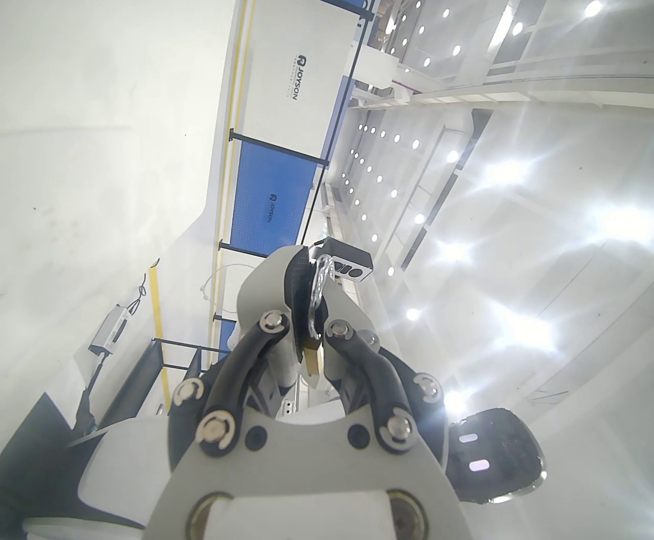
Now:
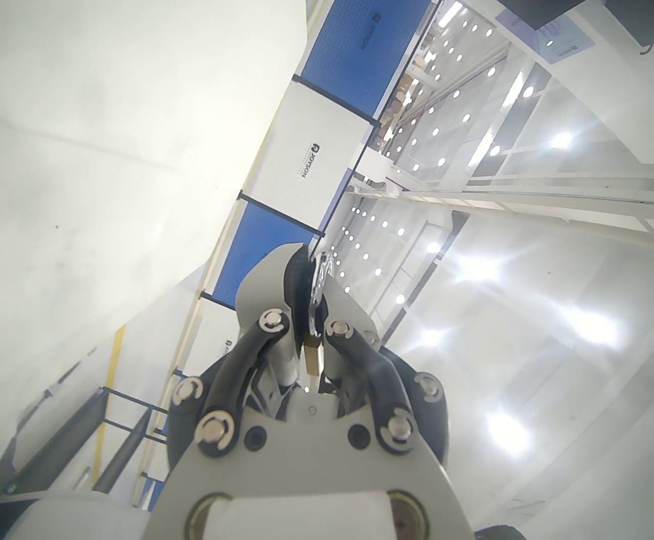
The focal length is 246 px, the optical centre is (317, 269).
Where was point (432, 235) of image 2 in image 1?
[451, 143]
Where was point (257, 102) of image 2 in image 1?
[201, 27]
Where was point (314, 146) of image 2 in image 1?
[300, 58]
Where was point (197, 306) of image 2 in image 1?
[219, 256]
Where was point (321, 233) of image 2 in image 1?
[325, 162]
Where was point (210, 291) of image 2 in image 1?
[227, 241]
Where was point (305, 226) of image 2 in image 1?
[308, 157]
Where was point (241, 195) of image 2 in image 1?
[232, 135]
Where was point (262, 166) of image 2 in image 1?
[249, 95]
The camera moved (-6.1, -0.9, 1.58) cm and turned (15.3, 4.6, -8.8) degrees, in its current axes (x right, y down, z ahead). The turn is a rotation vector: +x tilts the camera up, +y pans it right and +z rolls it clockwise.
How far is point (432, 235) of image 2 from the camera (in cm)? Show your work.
Match in image 1: (451, 143)
Lens distortion: small
With the camera's turn undone = (451, 143) rotated by (-15.3, -4.6, 8.8) degrees = (428, 238)
Disparity in x = 428 - 432 = -4 px, too small to triangulate
Depth: about 662.1 cm
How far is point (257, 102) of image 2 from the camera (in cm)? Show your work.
Match in image 1: (201, 27)
Lens distortion: too large to triangulate
Depth: about 44.3 cm
